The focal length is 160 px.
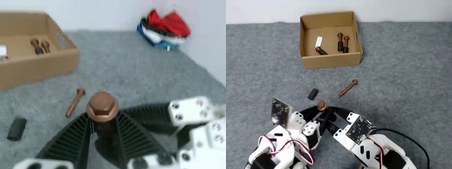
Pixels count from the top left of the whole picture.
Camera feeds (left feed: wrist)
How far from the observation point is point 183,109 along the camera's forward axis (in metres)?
0.128

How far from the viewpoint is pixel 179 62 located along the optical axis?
0.627 m

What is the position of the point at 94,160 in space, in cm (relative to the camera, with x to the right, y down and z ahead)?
(-3.0, 12.7, 26.6)

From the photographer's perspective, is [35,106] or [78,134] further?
[35,106]

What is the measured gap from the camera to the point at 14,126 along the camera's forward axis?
9.76 inches

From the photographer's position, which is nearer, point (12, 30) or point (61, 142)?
point (61, 142)

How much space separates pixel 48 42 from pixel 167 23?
479mm

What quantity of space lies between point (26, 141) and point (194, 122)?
246 millimetres

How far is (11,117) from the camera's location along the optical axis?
0.893 ft

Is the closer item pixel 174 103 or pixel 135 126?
pixel 135 126

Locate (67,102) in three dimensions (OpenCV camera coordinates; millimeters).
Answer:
(-93, 37, 328)

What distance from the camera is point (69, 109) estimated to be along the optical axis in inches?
12.19

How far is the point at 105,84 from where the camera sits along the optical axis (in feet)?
1.319

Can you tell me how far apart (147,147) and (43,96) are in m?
0.286

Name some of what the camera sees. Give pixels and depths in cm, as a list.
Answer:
- copper bolt [103, 105]: 10.9 cm

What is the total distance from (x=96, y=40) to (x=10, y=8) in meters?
0.253

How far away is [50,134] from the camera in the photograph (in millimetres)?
273

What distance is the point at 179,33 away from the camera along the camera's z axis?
2.156ft
